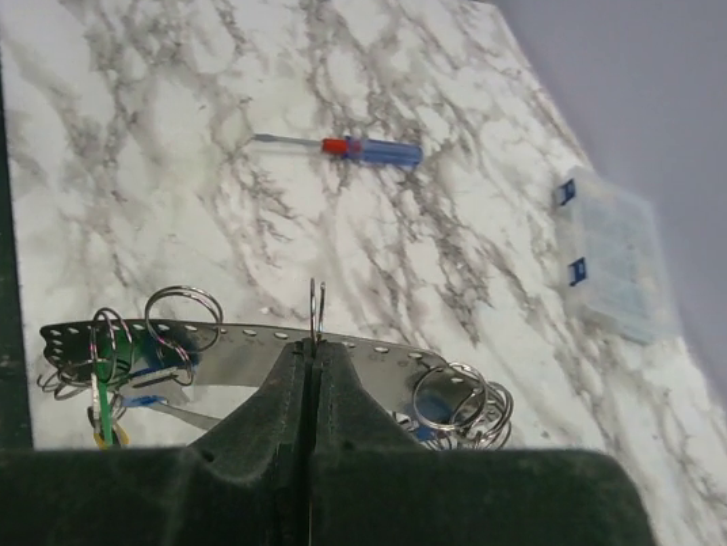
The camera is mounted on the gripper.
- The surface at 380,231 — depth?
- 53.9 centimeters
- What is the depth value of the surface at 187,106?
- 50.9 centimeters
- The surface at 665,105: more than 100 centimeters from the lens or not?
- no
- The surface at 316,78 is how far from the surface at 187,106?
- 16.5 centimeters
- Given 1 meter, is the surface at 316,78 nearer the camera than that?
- yes
